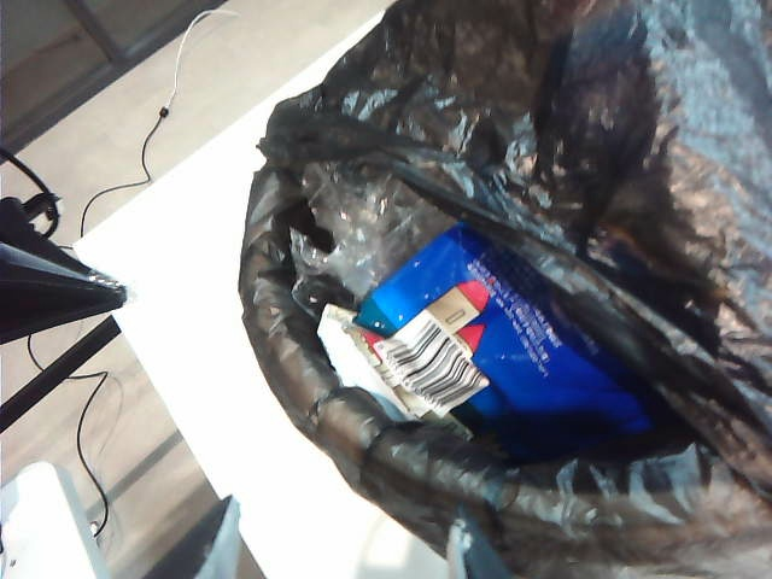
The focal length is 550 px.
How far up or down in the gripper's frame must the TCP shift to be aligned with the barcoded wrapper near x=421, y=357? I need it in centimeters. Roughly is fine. The gripper should go 4 cm down.
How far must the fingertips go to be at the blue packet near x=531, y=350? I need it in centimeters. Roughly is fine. 10 cm, roughly.
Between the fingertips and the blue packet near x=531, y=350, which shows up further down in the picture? The fingertips are further down in the picture.
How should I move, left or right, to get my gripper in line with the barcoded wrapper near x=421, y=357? For the barcoded wrapper near x=421, y=357, it's right.
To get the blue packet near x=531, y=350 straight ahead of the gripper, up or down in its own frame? Move down.
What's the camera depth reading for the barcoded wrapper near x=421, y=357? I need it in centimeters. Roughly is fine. Estimated at 19 cm.
